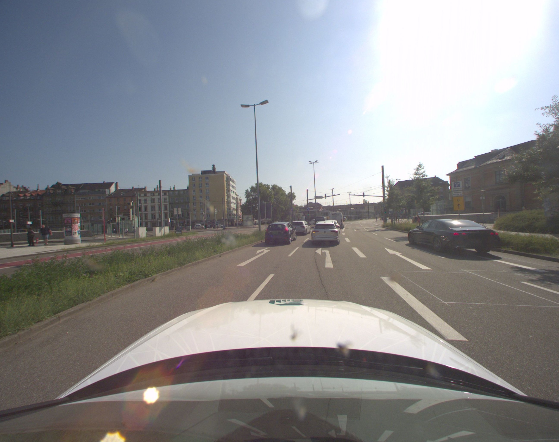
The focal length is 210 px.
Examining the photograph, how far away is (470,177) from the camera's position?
46.4m

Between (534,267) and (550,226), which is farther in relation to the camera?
(550,226)

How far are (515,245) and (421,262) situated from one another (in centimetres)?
530

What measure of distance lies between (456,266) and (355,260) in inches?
118

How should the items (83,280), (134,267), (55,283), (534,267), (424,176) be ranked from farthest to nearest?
(424,176) > (534,267) > (134,267) > (83,280) > (55,283)

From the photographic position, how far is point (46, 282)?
3918 millimetres

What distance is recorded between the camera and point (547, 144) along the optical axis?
7412mm

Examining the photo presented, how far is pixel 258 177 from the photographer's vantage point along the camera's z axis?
1904cm

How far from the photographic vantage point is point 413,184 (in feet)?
61.0

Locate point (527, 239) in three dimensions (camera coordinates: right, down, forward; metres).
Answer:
(9.99, 0.78, 8.58)

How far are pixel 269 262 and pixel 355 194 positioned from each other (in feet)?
113

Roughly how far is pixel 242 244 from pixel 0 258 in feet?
46.3

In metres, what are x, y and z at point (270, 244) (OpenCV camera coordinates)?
(-0.82, 1.57, 13.28)

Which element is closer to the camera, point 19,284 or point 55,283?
point 19,284

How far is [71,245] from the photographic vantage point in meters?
18.4

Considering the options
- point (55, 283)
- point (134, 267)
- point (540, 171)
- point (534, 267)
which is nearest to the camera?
point (55, 283)

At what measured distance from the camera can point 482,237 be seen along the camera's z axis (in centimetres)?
791

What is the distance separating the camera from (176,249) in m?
7.08

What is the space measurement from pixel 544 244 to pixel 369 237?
9613 millimetres

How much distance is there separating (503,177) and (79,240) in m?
30.7

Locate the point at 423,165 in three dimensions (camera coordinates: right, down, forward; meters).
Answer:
(12.75, -4.84, 18.97)

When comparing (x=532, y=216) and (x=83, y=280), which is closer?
(x=83, y=280)

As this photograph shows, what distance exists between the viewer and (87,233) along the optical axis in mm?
39075
